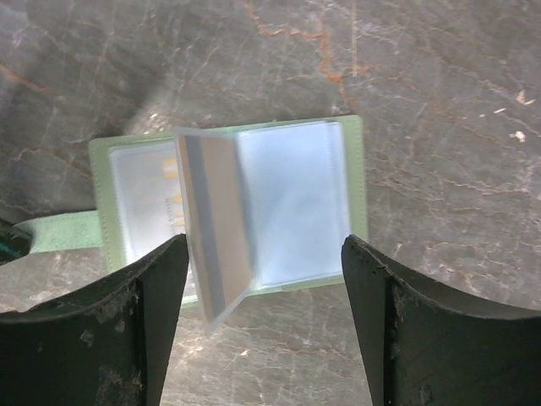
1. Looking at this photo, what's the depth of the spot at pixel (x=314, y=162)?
202 mm
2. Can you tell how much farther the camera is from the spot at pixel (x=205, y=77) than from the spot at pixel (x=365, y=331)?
76 mm
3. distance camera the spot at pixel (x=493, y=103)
216 mm
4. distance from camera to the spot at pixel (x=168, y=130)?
193 mm
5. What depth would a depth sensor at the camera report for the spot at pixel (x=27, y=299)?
194 mm
